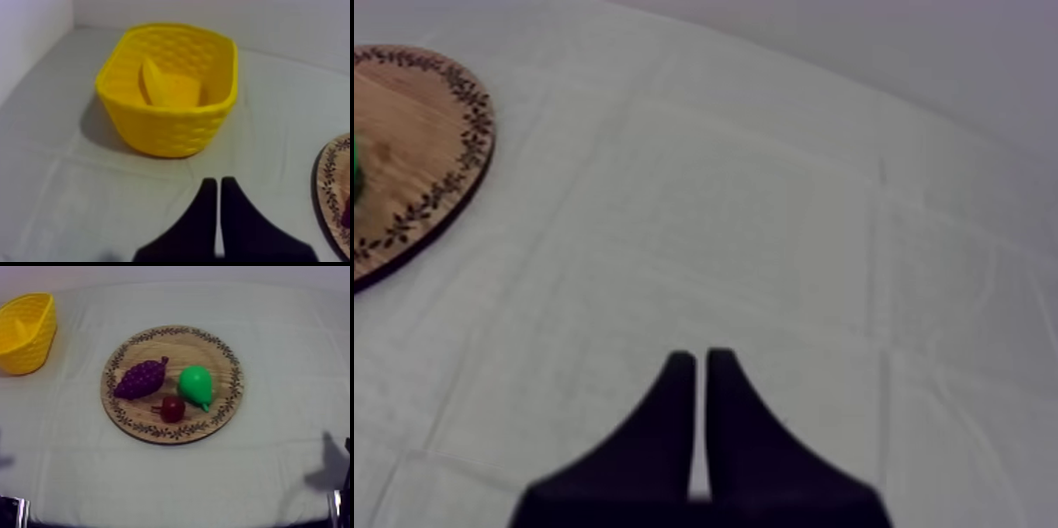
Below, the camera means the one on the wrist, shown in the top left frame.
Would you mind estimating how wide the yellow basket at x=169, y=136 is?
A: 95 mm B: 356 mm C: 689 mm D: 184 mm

D: 184 mm

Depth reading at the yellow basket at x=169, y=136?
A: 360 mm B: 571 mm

A: 360 mm

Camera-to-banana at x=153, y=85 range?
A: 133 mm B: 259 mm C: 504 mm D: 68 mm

C: 504 mm

